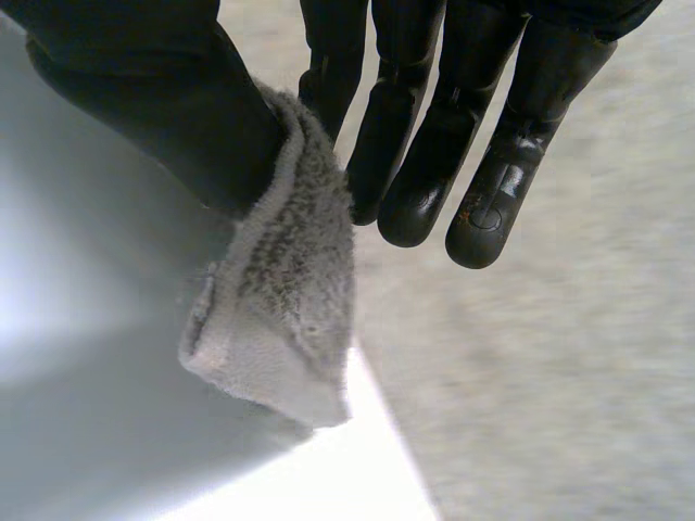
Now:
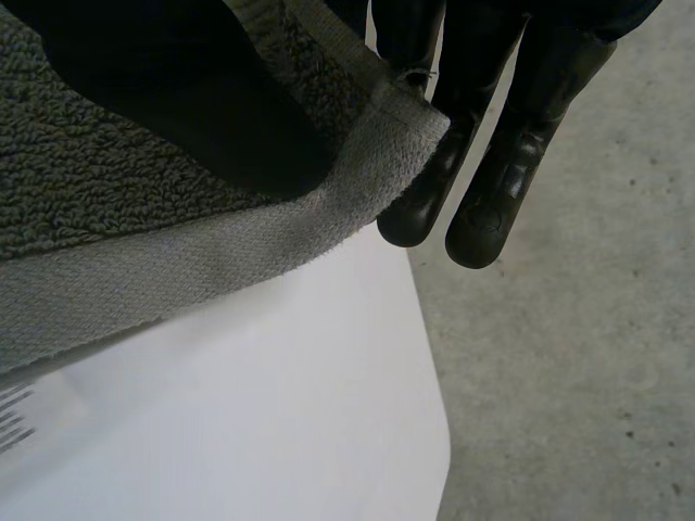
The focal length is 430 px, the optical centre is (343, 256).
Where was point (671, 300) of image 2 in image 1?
[606, 393]
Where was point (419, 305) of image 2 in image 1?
[398, 438]
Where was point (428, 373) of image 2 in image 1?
[418, 504]
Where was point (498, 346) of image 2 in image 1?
[477, 464]
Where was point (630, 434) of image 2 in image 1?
out of view
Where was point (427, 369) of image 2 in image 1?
[417, 500]
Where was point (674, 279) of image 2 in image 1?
[602, 374]
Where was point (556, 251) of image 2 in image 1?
[500, 367]
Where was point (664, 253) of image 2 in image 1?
[585, 353]
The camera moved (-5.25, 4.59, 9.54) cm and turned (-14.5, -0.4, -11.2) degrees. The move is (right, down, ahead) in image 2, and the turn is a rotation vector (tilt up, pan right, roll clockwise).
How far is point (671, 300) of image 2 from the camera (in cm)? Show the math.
Same point in image 1: (606, 393)
Lens distortion: small
Corrected for the turn = (606, 393) rotated by (14.5, 0.4, 11.2) degrees = (575, 326)
Parallax in x = 575 - 671 = -96 px
Pixels from centre = 575 - 343 = 232 px
Depth = (focal length * move right - pixels from centre * move ahead) / parallax = (430 * (-5.25) - 232 * 9.54) / (-96) = (-2257.5 - 2213.28) / (-96) = -4470.78 / (-96) = 46.6 cm
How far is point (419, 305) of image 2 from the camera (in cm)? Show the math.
Same point in image 1: (398, 438)
Lens distortion: small
Corrected for the turn = (398, 438) rotated by (14.5, 0.4, 11.2) degrees = (373, 327)
Parallax in x = 373 - 419 = -46 px
Pixels from centre = 373 - 343 = 30 px
Depth = (focal length * move right - pixels from centre * move ahead) / parallax = (430 * (-5.25) - 30 * 9.54) / (-46) = (-2257.5 - 286.2) / (-46) = -2543.7 / (-46) = 55.3 cm
